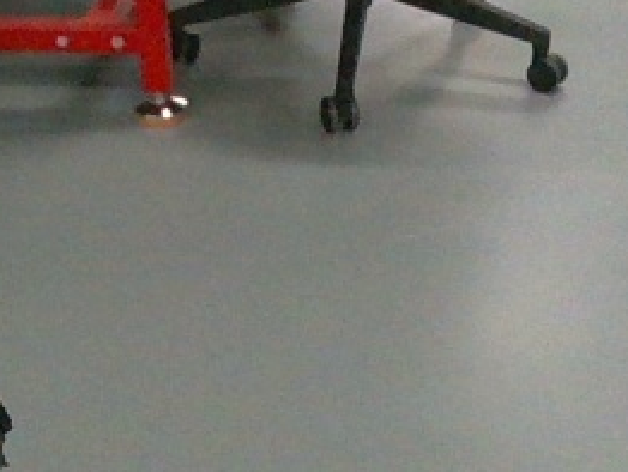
Camera distance of point (449, 29)?
A: 1.8 m
B: 0.5 m
C: 0.3 m
D: 0.9 m
A
Which is at less depth: point (339, 22) or point (435, 97)?
A: point (339, 22)
B: point (435, 97)
B
How far back from the lens is point (423, 73)?
A: 1.6 m
B: 1.1 m
A
is point (437, 56) further away than 0.9 m from cam
A: No
B: Yes
B
Depth to point (140, 142), please.
A: 1.4 m
B: 2.7 m
A
